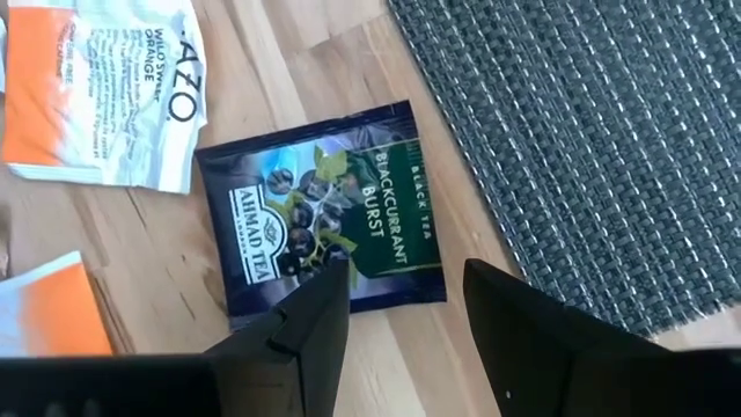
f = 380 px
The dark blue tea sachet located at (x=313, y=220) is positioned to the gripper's left.
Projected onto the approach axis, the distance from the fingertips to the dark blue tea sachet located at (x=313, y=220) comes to 0.019 m.
